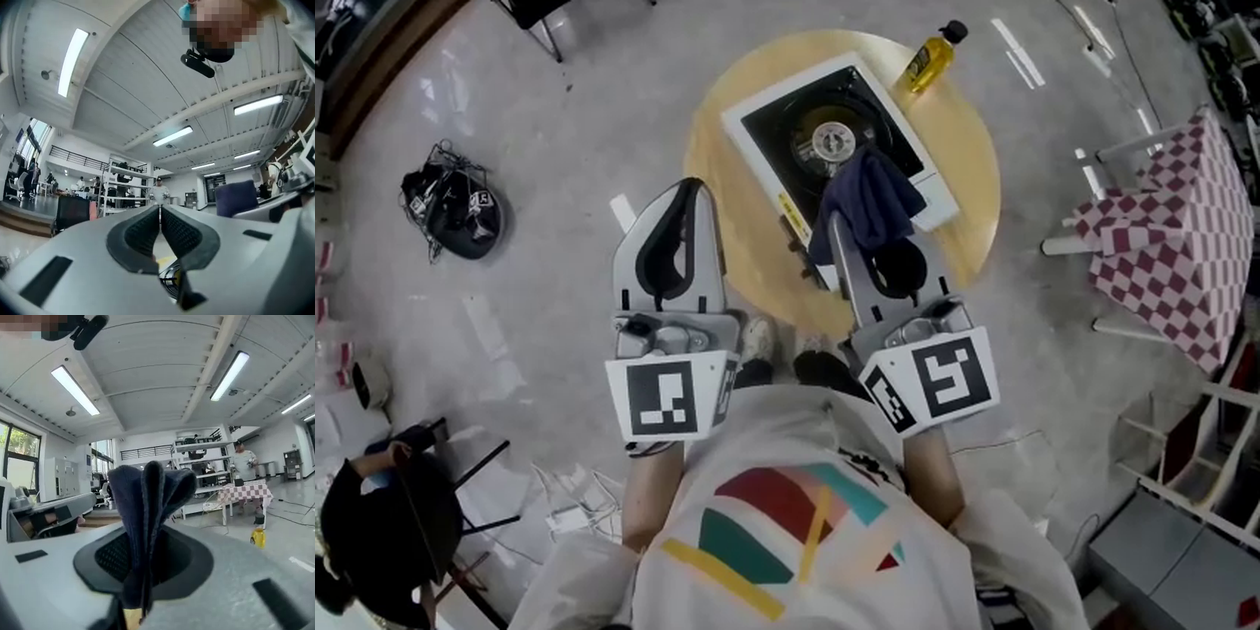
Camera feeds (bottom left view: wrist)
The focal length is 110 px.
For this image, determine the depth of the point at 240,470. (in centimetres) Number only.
198.2
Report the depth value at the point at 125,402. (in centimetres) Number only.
203.4
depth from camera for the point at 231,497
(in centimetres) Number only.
173.8
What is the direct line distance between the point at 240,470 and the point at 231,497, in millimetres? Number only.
667
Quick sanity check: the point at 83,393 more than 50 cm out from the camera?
Yes.
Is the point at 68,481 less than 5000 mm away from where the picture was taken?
Yes.
